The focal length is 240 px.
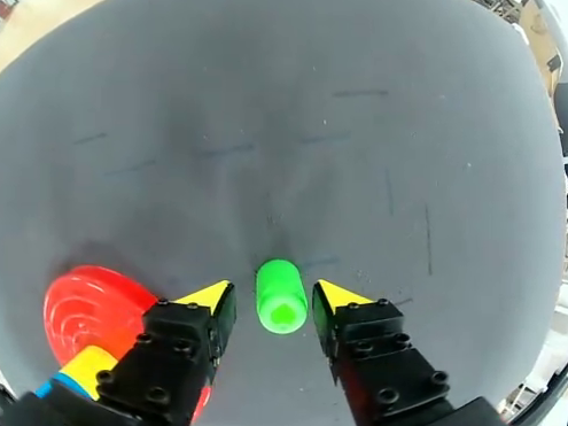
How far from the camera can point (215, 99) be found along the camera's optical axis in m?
0.148

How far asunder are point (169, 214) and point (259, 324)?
0.319ft

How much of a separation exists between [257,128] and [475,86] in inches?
8.67

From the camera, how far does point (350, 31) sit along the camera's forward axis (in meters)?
0.151

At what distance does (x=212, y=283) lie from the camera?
153mm

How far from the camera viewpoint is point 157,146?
147 mm

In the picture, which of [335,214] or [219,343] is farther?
[335,214]

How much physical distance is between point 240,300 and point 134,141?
134 mm

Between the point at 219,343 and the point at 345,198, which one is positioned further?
the point at 345,198

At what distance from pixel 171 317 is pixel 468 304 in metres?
0.238

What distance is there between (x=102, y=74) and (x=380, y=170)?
0.241 m

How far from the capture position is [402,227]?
160 millimetres

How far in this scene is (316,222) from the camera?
15.6 centimetres

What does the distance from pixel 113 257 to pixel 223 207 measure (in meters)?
0.098

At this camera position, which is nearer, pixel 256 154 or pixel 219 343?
pixel 219 343

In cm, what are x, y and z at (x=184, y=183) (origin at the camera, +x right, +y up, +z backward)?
(-6.5, 1.9, -14.9)

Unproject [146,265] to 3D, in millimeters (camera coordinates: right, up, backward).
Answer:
(-97, -39, -150)

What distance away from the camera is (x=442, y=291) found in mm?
165

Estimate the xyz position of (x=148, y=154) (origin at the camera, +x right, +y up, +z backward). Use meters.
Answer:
(-0.094, 0.039, -0.147)

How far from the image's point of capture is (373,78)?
0.154m

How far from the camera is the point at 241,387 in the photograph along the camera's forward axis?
0.158 m
